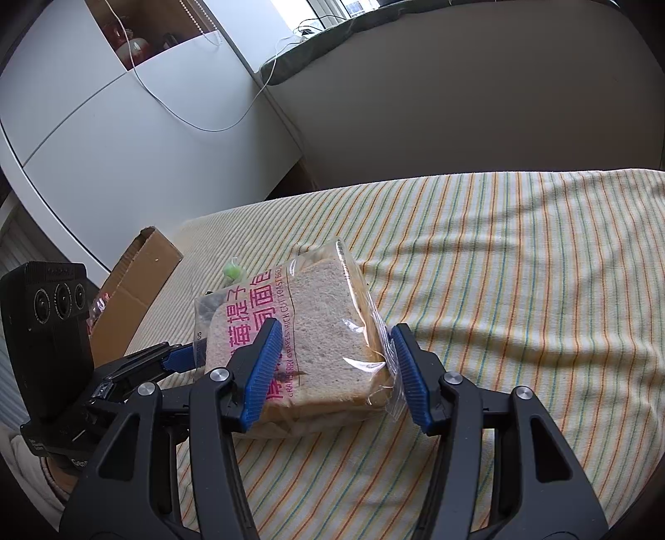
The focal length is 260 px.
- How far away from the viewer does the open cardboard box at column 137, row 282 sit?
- ~28.0 cm
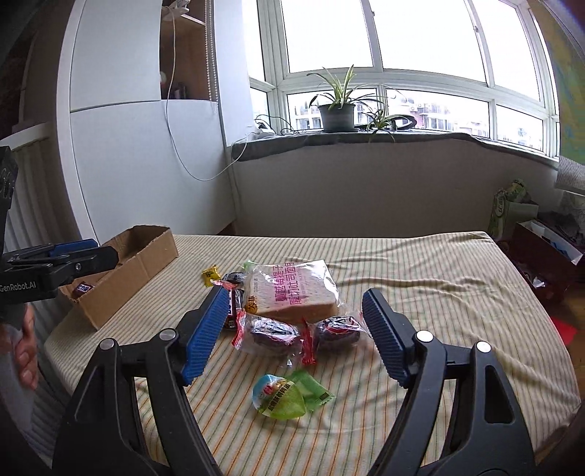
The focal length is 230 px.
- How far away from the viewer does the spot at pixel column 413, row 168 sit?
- ~68.0 cm
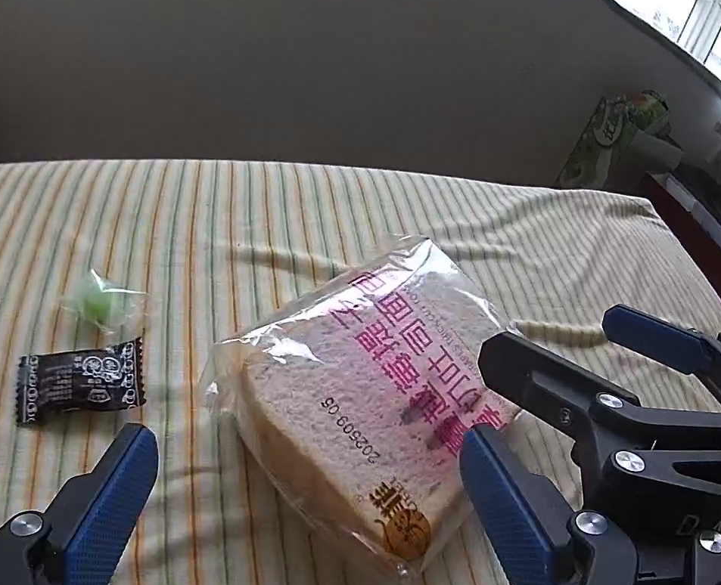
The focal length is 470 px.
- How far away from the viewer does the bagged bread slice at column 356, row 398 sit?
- ~13.2 cm
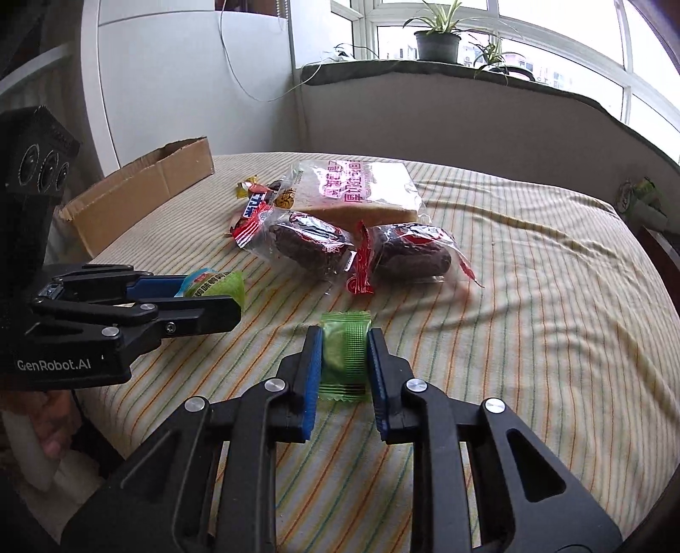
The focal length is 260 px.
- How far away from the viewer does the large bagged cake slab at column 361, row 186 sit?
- ~19.4 cm
